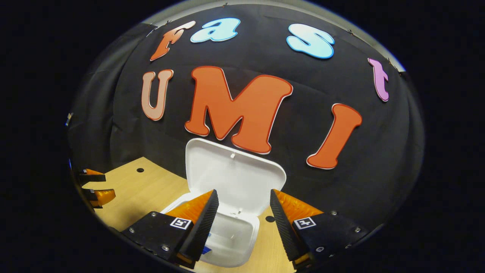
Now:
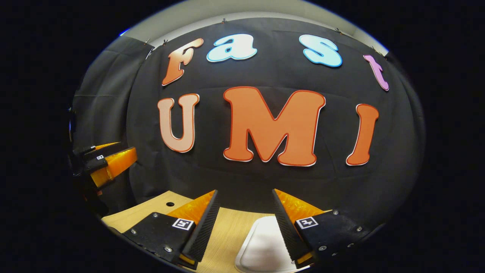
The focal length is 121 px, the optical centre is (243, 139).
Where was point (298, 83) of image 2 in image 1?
[268, 68]
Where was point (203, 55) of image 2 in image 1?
[189, 35]
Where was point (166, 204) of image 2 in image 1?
[137, 169]
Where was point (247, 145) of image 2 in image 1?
[204, 121]
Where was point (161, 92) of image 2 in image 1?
[148, 66]
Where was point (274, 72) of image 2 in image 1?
[246, 55]
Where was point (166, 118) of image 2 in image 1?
[147, 88]
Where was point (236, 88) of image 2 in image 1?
[204, 67]
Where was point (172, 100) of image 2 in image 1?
[153, 73]
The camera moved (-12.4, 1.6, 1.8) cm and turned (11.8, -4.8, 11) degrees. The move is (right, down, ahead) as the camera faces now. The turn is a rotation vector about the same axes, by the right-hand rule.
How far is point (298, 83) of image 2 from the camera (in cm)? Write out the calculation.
Match in image 1: (268, 68)
Lens distortion: too large to triangulate
Depth ≈ 33.6 cm
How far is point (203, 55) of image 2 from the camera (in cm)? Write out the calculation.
Match in image 1: (189, 35)
Lens distortion: too large to triangulate
Depth ≈ 39.2 cm
